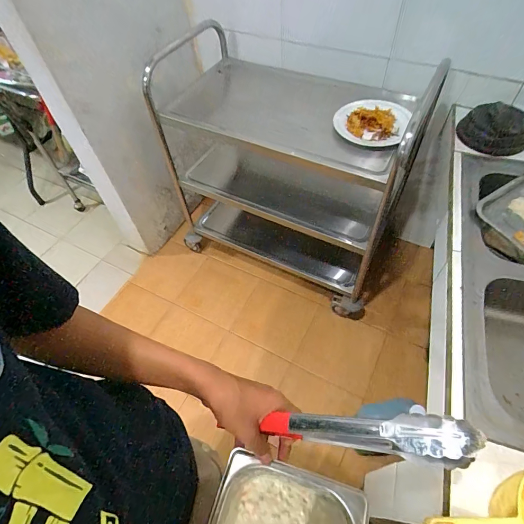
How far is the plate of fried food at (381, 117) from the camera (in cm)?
98.1
